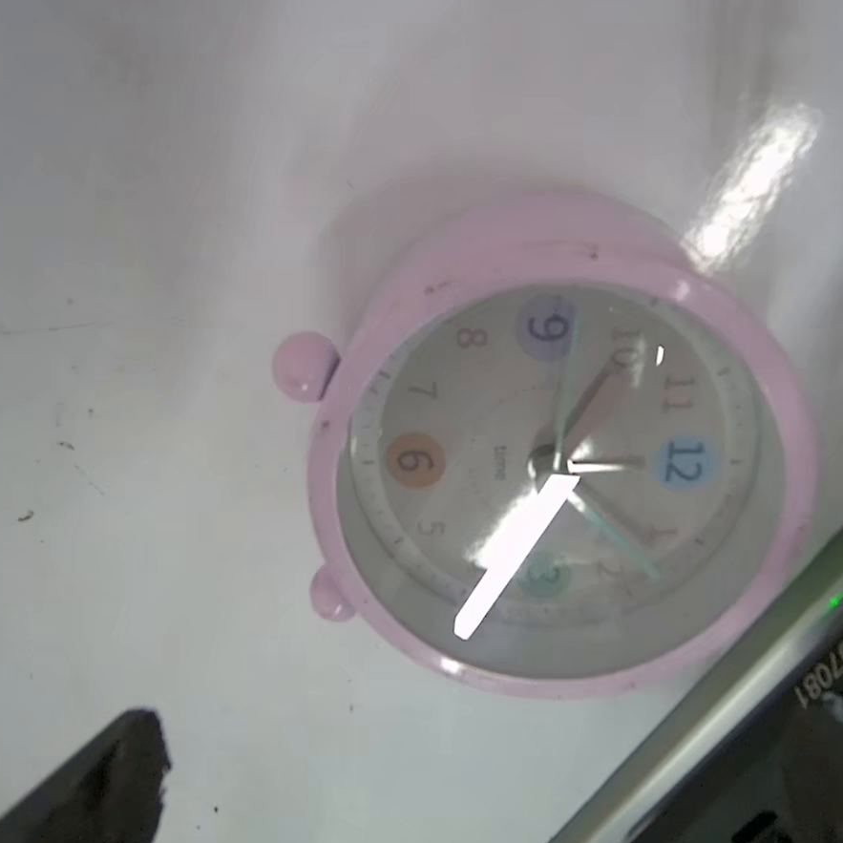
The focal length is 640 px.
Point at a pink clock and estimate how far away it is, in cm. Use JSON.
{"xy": [564, 450], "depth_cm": 12.7}
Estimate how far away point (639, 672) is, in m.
0.124
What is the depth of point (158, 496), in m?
0.155
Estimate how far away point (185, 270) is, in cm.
13.2
